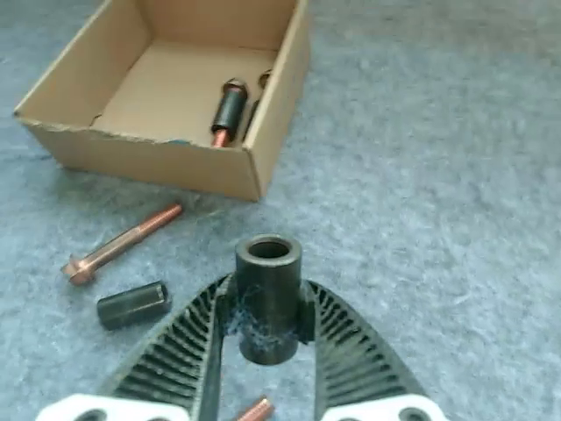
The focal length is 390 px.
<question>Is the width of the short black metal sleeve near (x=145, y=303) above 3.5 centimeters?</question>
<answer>No</answer>
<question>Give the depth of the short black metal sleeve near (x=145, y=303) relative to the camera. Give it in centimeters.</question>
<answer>20.4 centimeters</answer>
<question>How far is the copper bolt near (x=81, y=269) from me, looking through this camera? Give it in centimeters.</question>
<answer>21.6 centimeters</answer>
